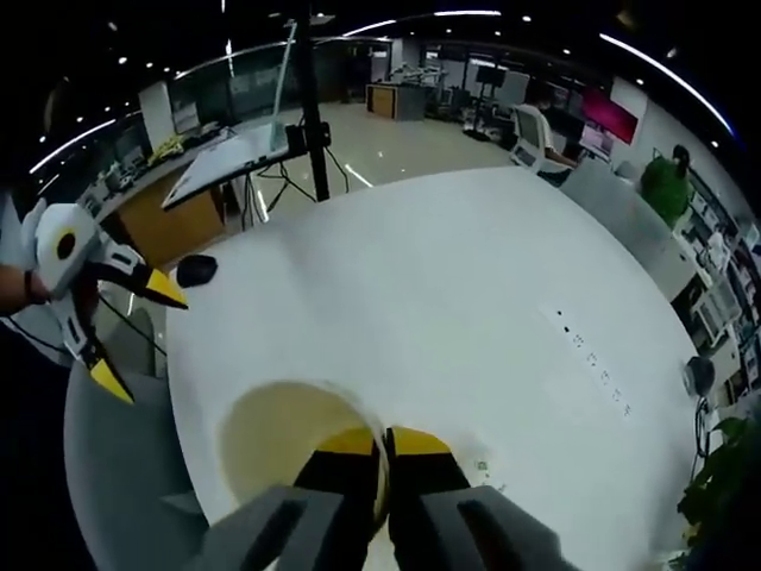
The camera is 11.3 inches above the table.
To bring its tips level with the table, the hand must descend 5.9 inches.
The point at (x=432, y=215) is 0.0 inches above the table.
